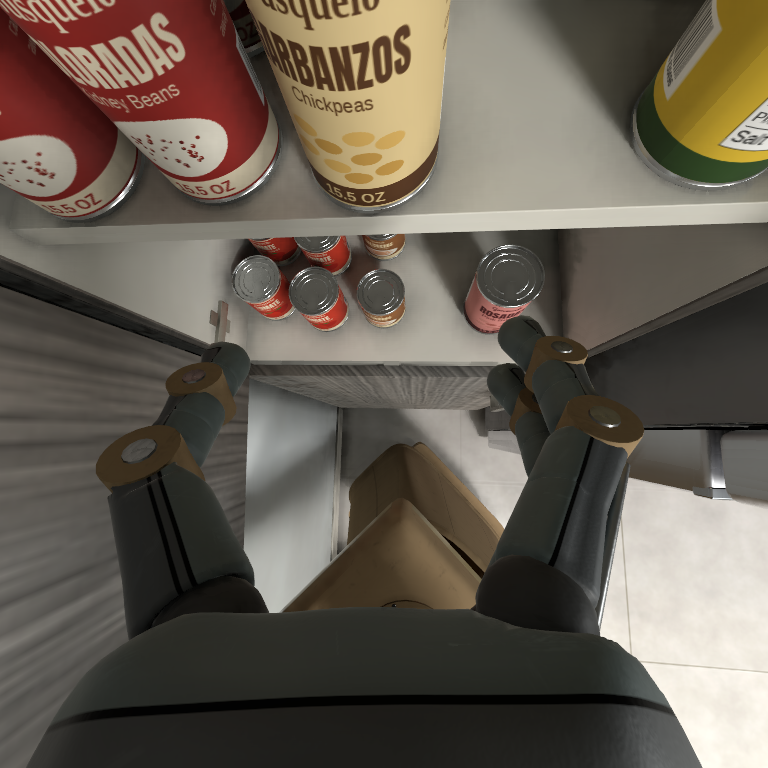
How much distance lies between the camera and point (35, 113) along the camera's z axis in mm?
155

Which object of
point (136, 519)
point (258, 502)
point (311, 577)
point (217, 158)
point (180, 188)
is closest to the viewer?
point (136, 519)

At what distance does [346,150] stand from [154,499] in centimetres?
15.7

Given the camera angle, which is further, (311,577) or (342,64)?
(311,577)

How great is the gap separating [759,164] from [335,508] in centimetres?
132.8

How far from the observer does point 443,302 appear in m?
0.493

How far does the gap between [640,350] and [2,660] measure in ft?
2.086

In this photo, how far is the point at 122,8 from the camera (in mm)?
112

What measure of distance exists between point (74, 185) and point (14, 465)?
7.04 inches

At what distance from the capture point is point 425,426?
136.2cm

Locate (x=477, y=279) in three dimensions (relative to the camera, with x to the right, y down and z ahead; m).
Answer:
(0.108, -0.121, 0.380)

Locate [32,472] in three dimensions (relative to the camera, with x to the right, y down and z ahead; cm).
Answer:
(-23.8, 6.0, 22.2)

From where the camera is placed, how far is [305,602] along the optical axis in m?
0.414

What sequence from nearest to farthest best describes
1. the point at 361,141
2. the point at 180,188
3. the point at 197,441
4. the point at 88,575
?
1. the point at 197,441
2. the point at 361,141
3. the point at 180,188
4. the point at 88,575

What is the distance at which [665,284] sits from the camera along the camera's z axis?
0.916ft

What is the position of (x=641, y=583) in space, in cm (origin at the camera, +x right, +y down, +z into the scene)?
(95.0, 73.6, 120.9)

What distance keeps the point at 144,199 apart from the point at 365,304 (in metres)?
0.270

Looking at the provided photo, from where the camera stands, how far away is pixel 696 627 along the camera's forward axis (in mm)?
1174

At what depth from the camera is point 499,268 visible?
1.258ft

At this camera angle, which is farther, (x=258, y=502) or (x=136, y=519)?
(x=258, y=502)

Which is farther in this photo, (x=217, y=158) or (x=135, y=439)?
(x=217, y=158)

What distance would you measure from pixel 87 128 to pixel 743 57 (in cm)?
30.1

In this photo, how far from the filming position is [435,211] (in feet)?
0.614
